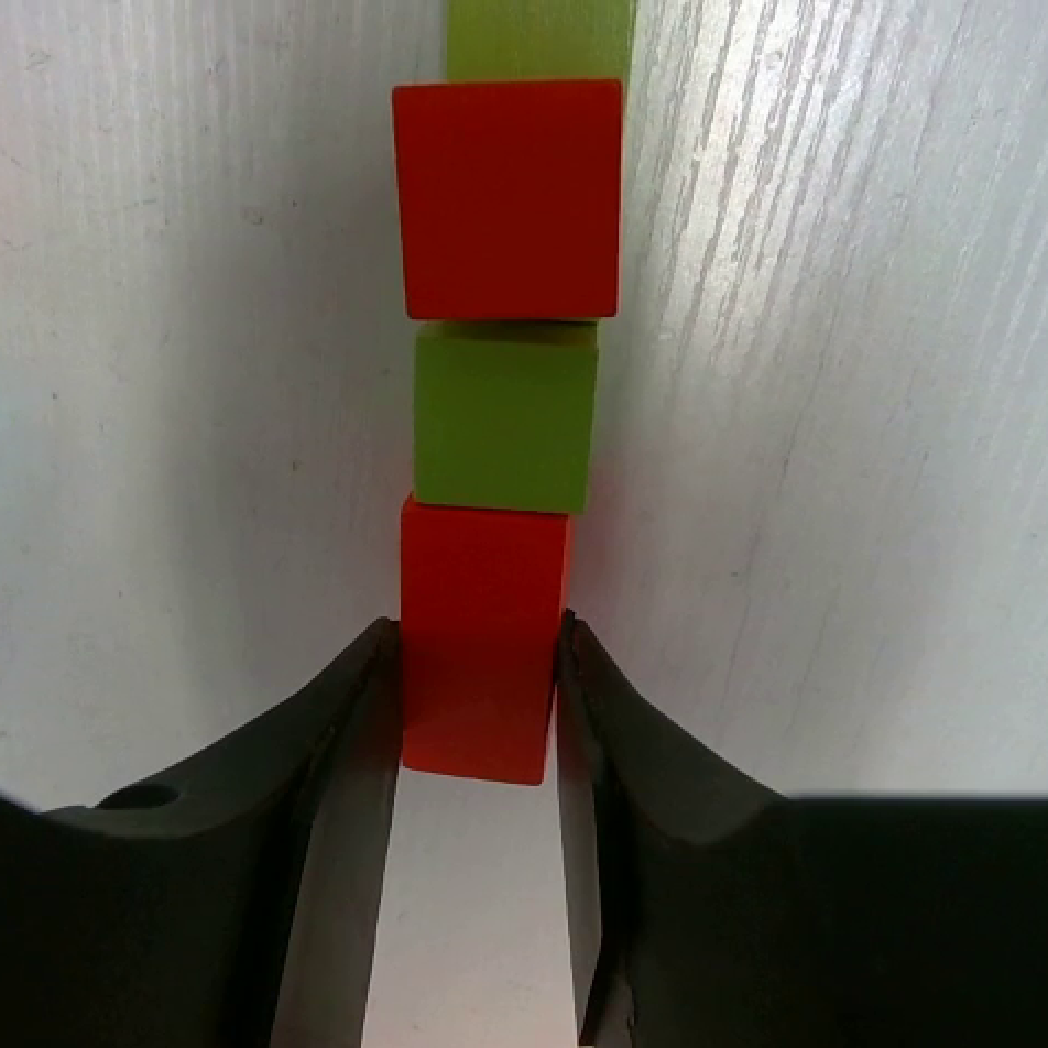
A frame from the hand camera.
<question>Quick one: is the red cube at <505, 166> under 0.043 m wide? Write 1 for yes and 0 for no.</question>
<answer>1</answer>
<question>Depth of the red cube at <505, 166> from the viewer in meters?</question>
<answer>0.094</answer>
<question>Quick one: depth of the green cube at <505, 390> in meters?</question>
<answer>0.117</answer>
